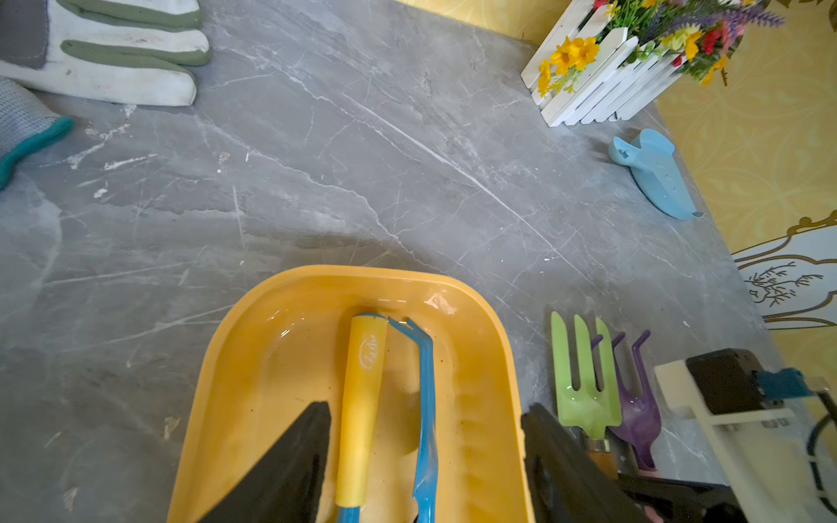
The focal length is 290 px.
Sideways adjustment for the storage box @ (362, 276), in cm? 3.3 centimetres to the left.
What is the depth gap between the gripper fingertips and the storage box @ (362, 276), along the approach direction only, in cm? Approx. 8.2 centimetres.
